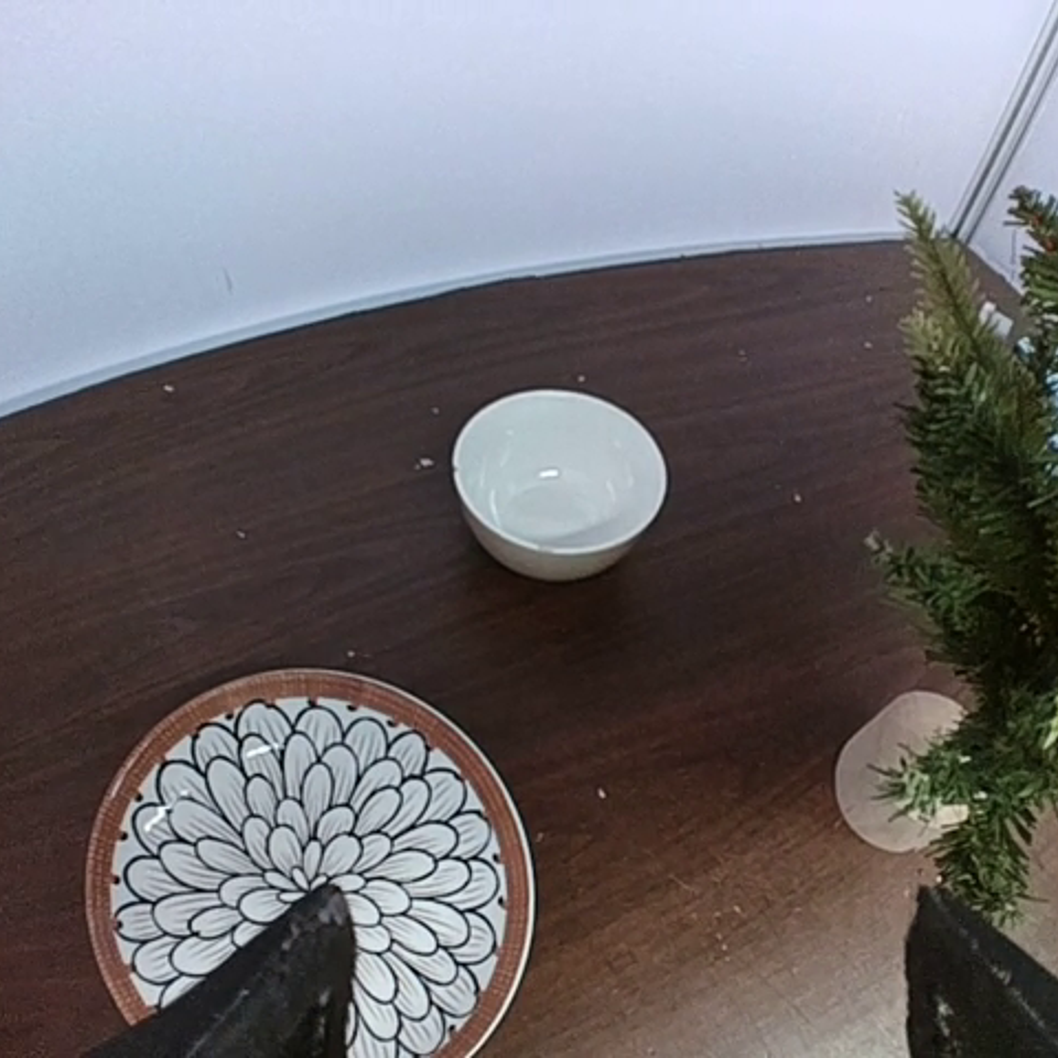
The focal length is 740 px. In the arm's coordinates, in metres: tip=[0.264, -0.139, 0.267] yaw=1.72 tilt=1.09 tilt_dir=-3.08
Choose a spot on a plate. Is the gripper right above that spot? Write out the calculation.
Plate: at (294, 781)
Spot straight below the gripper: (535, 1008)
Offset right in the picture ≈ -0.124 m
Offset up in the picture ≈ 0.095 m
Picture right, in the arm's axes = (cos(yaw), sin(yaw)) = (cos(1.72), sin(1.72)) = (-0.149, 0.989)
Picture up, in the arm's axes = (-sin(yaw), cos(yaw)) = (-0.989, -0.149)
Move = offset right × picture right + offset up × picture up = -0.124 × (-0.149, 0.989) + 0.095 × (-0.989, -0.149) = (-0.075, -0.137) m
New position = tip + move = (0.264, -0.139) + (-0.075, -0.137) = (0.189, -0.276) m
Distance to move = √((-0.075)² + (-0.137)²) = 0.156 m
Lined up (within 0.02 m)? 0.156 ≥ 0.02, so no
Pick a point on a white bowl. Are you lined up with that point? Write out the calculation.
White bowl: at (558, 474)
Spot straight below the gripper: (535, 1008)
Offset right in the picture ≈ -0.008 m (as if seen from straight overhead; perspective puts the point's pixel right of the landing spot)
Offset up in the picture ≈ 0.296 m
Picture right, in the arm's axes = (cos(yaw), sin(yaw)) = (cos(1.72), sin(1.72)) = (-0.149, 0.989)
Picture up, in the arm's axes = (-sin(yaw), cos(yaw)) = (-0.989, -0.149)
Move = offset right × picture right + offset up × picture up = -0.008 × (-0.149, 0.989) + 0.296 × (-0.989, -0.149) = (-0.292, -0.052) m
New position = tip + move = (0.264, -0.139) + (-0.292, -0.052) = (-0.028, -0.191) m
Distance to move = √((-0.292)² + (-0.052)²) = 0.297 m
Lined up (within 0.02 m)? 0.297 ≥ 0.02, so no
